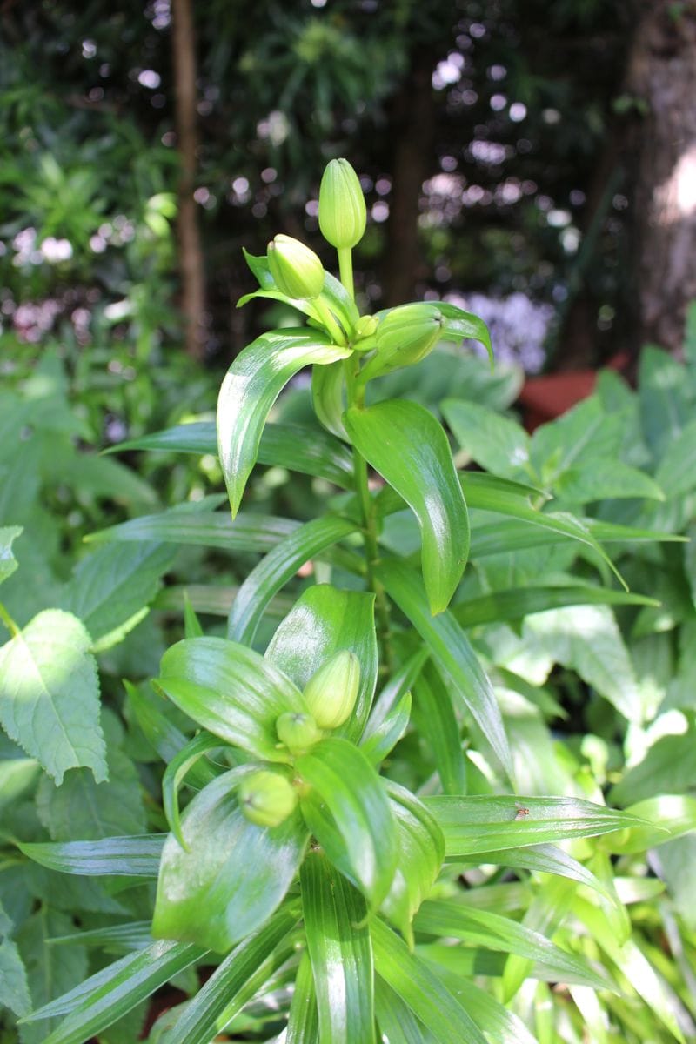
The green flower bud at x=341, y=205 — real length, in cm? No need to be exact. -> 3 centimeters.
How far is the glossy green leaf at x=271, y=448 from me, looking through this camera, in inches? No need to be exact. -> 18 inches.
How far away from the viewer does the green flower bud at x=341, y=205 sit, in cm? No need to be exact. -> 39 centimeters.
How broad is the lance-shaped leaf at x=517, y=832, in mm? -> 17 millimeters.
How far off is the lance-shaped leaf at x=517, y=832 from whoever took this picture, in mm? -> 380 millimeters.
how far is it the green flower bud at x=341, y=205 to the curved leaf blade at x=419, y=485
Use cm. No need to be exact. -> 11 centimeters.
